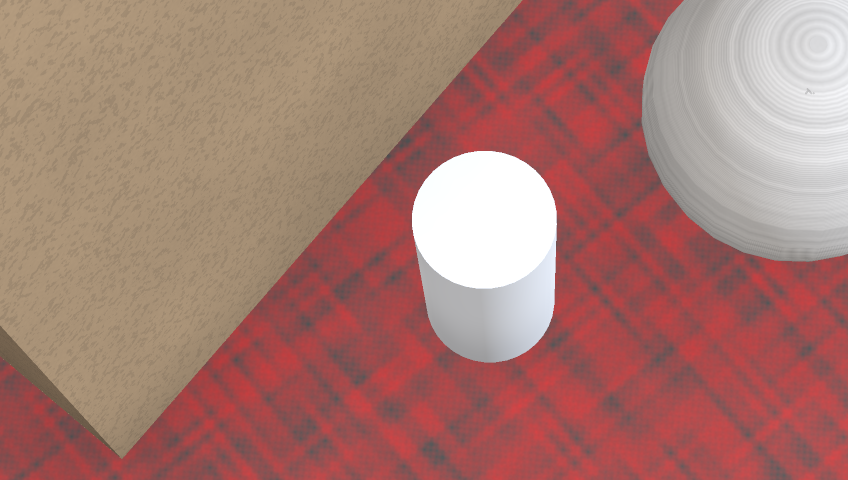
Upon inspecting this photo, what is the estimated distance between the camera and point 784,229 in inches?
18.59

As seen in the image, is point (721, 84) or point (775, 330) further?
point (775, 330)

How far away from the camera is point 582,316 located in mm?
518

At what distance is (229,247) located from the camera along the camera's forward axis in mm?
477

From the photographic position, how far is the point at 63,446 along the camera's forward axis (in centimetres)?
51.5

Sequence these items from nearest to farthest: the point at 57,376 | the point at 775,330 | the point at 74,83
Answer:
the point at 74,83
the point at 57,376
the point at 775,330

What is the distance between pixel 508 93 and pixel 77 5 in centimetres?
21.2

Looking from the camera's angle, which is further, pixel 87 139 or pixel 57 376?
pixel 57 376

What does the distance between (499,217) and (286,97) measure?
0.174ft

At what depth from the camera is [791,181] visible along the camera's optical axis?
0.463 m

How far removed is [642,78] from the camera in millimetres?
535

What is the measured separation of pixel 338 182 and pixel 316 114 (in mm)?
48

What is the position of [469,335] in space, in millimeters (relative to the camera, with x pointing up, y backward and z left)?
(-22, -494, -10)

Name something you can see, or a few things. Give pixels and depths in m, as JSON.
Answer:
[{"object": "cylinder", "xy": [486, 254], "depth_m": 0.457}]

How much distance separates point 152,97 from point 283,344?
143 millimetres

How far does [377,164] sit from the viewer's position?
1.742 feet

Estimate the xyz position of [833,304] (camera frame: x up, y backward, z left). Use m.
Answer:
(-0.016, -0.516, -0.099)

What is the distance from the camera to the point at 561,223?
20.68 inches
